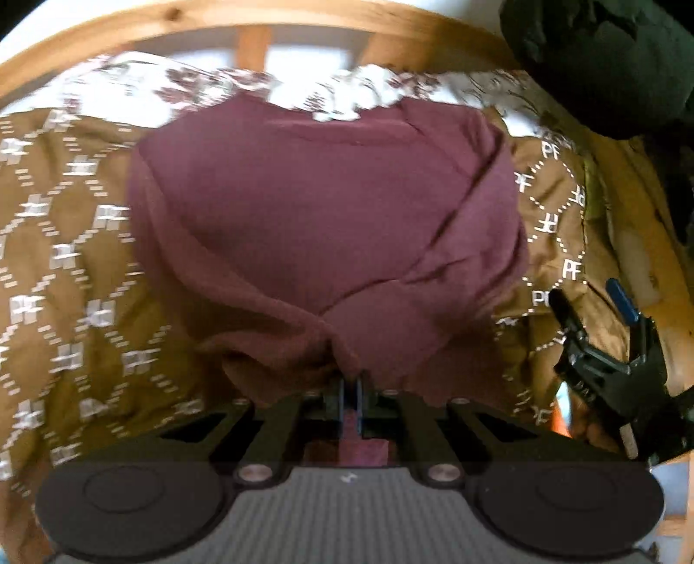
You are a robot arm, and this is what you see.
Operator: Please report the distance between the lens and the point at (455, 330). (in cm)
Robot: 33.7cm
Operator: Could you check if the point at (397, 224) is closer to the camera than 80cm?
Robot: Yes
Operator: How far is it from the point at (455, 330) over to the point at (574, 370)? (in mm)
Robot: 153mm
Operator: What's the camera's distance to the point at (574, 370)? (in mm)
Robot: 196mm
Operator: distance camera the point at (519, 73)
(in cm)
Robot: 35.6cm
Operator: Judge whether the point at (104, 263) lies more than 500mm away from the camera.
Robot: No
